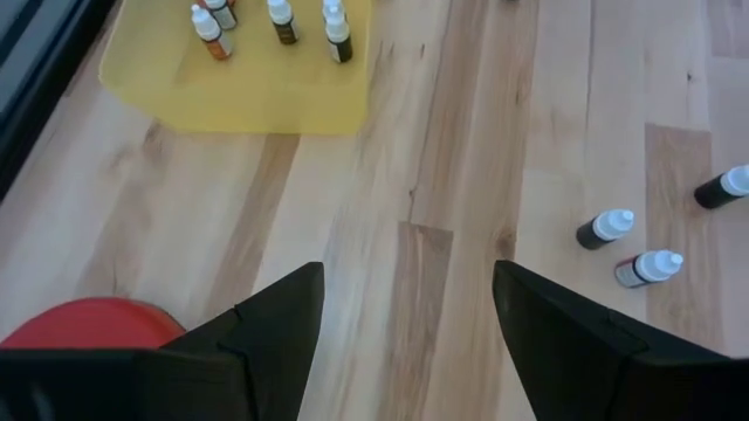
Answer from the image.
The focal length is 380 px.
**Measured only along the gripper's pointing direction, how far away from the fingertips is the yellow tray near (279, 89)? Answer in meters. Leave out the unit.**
0.162

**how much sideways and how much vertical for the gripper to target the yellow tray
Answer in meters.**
0.074 left, 0.048 up

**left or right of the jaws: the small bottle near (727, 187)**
right

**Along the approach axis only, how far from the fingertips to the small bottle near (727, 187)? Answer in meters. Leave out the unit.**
0.139

